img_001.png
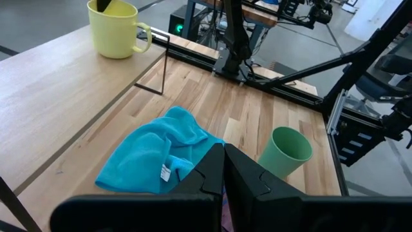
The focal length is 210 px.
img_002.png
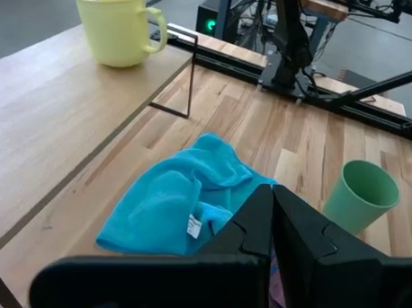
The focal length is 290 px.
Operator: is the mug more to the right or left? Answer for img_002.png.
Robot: Left
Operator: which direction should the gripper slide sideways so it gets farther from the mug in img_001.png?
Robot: Right
